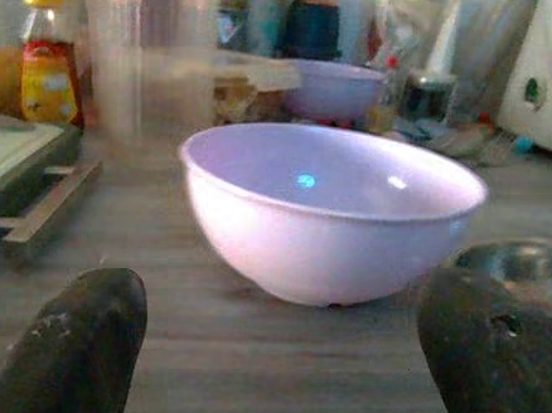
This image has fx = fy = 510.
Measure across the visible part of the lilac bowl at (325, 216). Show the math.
Physical size ≈ 12.0 cm
Edge pixels: (190, 197), (462, 236)
Apparent size = √((462 - 190)² + (236 - 197)²) = 275 px
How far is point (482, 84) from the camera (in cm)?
71.4
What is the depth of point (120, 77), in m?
0.388
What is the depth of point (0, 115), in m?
0.433
